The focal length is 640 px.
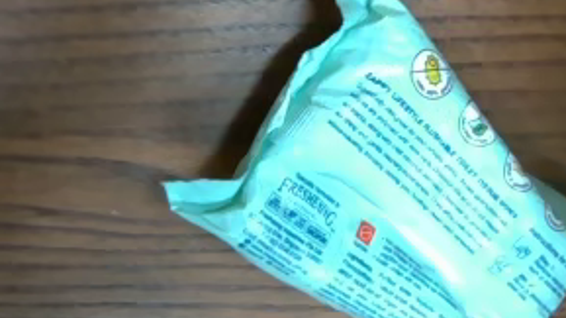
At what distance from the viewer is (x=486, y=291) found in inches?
7.13

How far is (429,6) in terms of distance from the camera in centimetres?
18.4

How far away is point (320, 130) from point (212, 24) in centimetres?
4.4

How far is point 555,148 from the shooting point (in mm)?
202

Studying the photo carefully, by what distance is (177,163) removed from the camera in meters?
0.179

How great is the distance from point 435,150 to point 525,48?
0.182ft

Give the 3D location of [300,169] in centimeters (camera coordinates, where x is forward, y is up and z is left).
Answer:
(15.7, -0.3, -0.5)

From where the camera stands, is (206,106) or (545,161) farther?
(545,161)

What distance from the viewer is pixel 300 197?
0.521 feet

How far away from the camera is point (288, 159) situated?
0.156 m

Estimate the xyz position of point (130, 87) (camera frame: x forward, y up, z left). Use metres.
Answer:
(0.173, 0.019, 0.040)

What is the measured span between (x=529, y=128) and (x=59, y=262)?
0.480ft

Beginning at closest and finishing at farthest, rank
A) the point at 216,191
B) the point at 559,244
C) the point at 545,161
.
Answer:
1. the point at 216,191
2. the point at 559,244
3. the point at 545,161

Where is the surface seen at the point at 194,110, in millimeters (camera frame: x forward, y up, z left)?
(177, 13, 24)

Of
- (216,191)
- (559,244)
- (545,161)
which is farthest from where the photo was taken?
(545,161)

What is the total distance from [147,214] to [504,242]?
100mm

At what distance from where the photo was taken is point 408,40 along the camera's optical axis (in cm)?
15.7

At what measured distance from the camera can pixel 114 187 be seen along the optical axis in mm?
177

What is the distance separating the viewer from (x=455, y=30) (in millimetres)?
187

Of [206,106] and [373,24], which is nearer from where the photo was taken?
[373,24]
